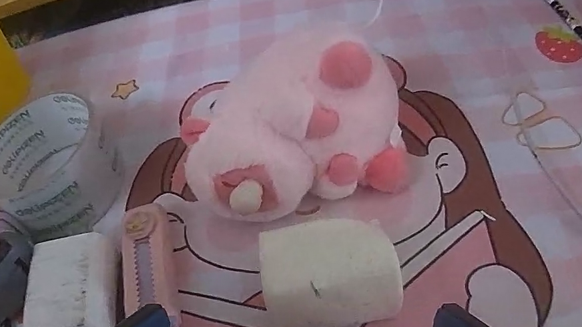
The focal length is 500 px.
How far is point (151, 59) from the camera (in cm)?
34.8
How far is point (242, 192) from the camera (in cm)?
21.5
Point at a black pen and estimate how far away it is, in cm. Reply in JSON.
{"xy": [562, 11], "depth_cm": 31.7}
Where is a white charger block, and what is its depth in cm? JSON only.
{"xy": [70, 282], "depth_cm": 20.7}
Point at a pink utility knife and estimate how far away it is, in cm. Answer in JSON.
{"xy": [147, 261], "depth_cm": 22.3}
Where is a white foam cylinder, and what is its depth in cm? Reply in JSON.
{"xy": [330, 275], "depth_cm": 17.8}
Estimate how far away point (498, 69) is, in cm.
29.1
